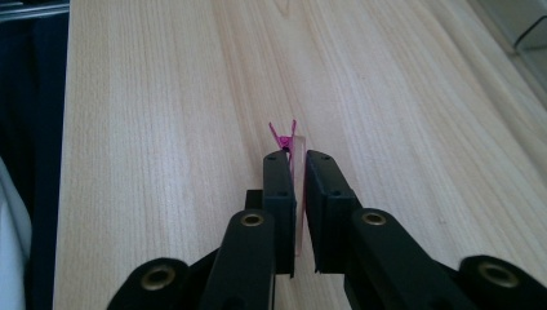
* **Distance (point (80, 283), the wooden table at (160, 129)) (mm):** 72
* **depth to point (190, 182) (mm):** 127
* **estimated depth of the wooden table at (160, 129) (mm):** 137
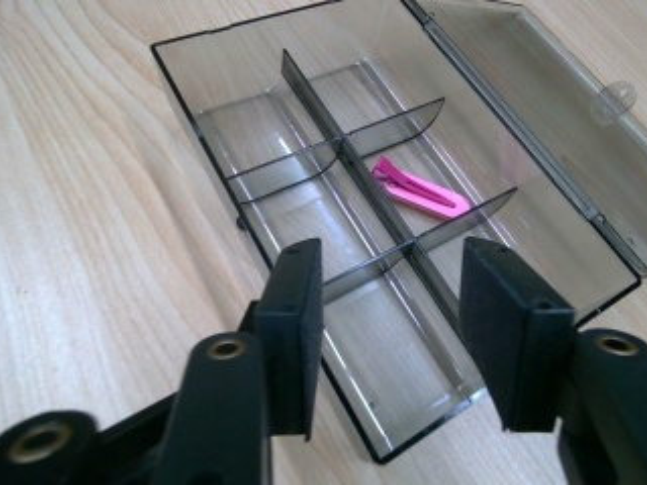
* **Distance (point (542, 136), the small pink plastic hair clip at (419, 188)) (mm):** 94
* **depth to point (589, 239) (mm):** 176
* **estimated depth of the small pink plastic hair clip at (419, 188) (mm):** 214
